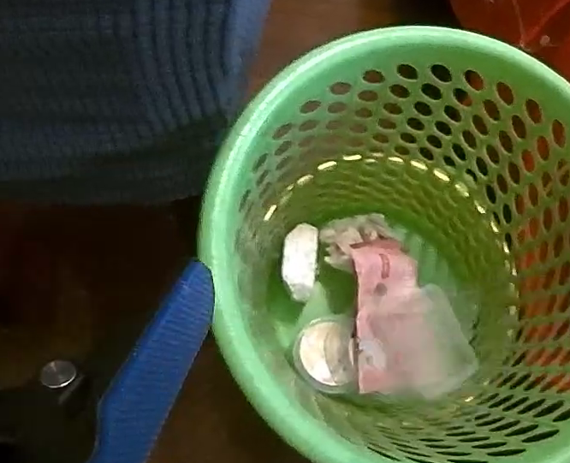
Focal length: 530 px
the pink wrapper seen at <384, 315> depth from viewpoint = 42.3 centimeters
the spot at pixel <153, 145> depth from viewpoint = 28.0 centimeters
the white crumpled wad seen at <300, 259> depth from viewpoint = 43.0 centimeters
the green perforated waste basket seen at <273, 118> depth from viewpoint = 27.0 centimeters
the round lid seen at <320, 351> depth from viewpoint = 43.3 centimeters
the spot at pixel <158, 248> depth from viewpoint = 72.6 centimeters
